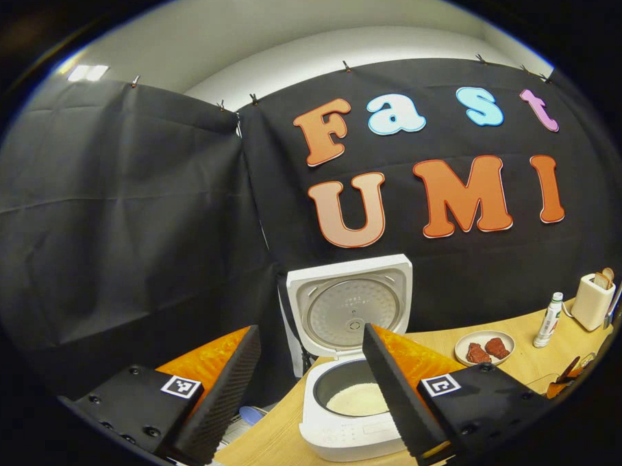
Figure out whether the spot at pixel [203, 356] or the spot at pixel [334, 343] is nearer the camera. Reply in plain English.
Should be the spot at pixel [203, 356].
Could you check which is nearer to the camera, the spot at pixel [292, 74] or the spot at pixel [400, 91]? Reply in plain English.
The spot at pixel [400, 91] is closest.
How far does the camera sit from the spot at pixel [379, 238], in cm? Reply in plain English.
Around 79.7 cm.
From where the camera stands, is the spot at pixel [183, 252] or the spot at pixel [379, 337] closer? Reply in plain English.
The spot at pixel [379, 337] is closest.
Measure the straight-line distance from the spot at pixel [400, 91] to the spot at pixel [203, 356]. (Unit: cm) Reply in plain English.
Around 104.3 cm, point to point.
